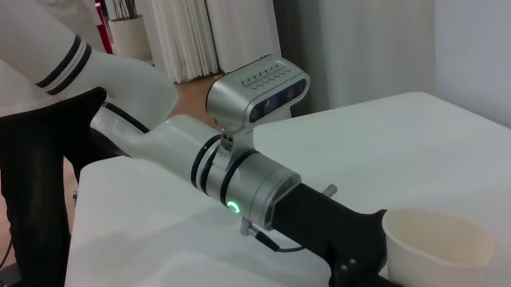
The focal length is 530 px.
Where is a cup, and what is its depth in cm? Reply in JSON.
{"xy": [438, 272], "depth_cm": 39.6}
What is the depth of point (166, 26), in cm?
347.7
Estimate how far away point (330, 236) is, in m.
0.44
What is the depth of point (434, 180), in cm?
67.4
